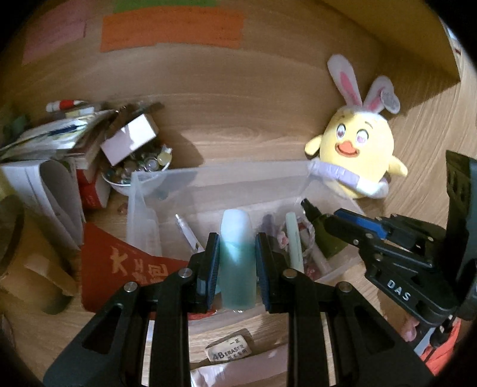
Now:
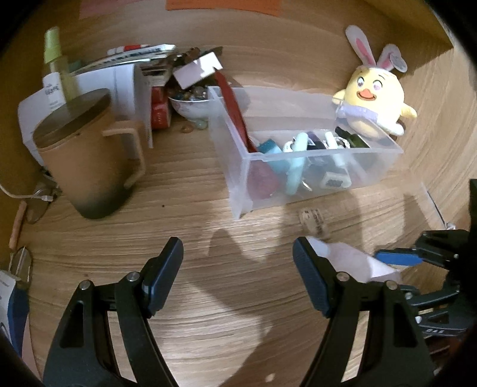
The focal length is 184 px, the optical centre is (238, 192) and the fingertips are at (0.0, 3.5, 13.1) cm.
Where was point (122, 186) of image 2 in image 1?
[62, 295]
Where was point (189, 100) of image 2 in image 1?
[119, 182]
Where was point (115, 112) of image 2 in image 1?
[40, 214]
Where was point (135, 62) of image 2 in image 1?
[46, 154]
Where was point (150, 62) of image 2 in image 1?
[66, 146]
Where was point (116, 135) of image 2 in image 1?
[35, 272]
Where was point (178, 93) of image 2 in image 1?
[110, 169]
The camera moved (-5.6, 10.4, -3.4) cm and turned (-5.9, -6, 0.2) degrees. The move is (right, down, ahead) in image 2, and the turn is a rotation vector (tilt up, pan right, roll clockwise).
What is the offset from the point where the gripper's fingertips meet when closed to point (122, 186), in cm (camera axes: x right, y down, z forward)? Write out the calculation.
Match in image 1: (62, 295)
Lens distortion: too large to triangulate
Estimated depth ≈ 16.3 cm
Right of the camera ≈ -11.9 cm
Down from the camera ≈ -0.6 cm
Offset = (right, down, depth) − fingertips = (-11.9, -0.6, 16.3) − (0.0, 3.5, 13.1) = (-11.9, -4.1, 3.2) cm
Between the fingers? no
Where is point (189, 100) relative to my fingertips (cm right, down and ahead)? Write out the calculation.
Match in image 1: (119, 182)
Lens distortion: too large to triangulate
Estimated depth ≈ 24.9 cm
Right of the camera ≈ -7.4 cm
Down from the camera ≈ -14.1 cm
Offset = (right, down, depth) − fingertips = (-7.4, -14.1, 24.9) − (0.0, 3.5, 13.1) = (-7.4, -17.6, 11.8) cm
Between the fingers? no
